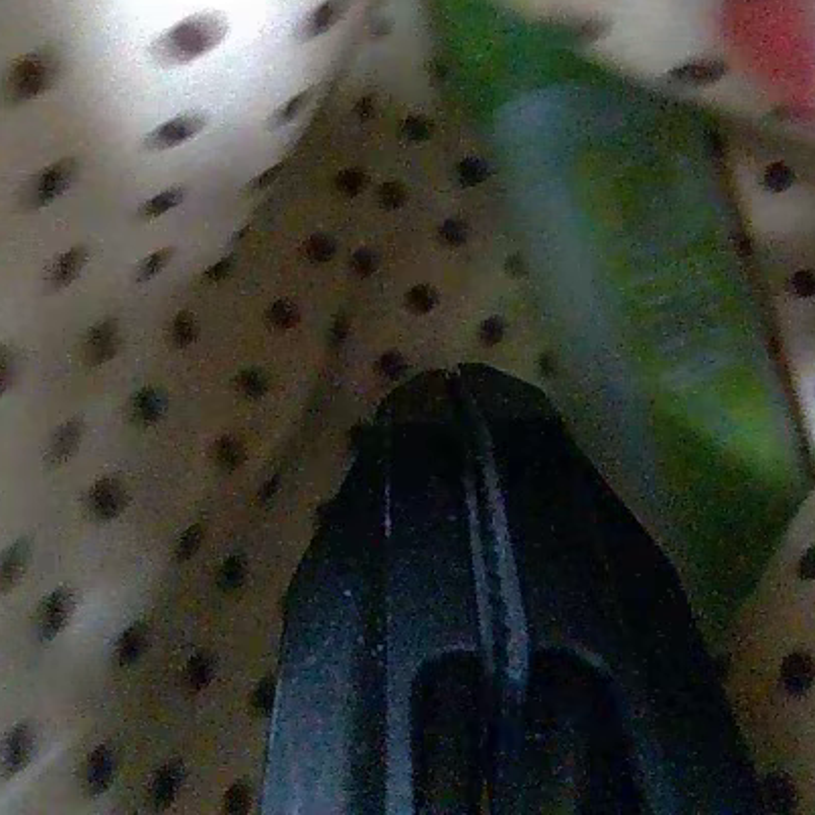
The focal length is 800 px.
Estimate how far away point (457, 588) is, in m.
0.063
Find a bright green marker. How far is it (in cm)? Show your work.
Pixel: (639, 290)
Edges: (539, 318), (753, 242)
Apparent size = √((753 - 539)² + (318 - 242)²) = 227 px
Physical size ≈ 2.8 cm
Depth = focal length × physical size / apparent size = 800 × 2.8 / 227 = 9.9 cm
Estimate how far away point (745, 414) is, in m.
0.092
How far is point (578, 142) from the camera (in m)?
0.093
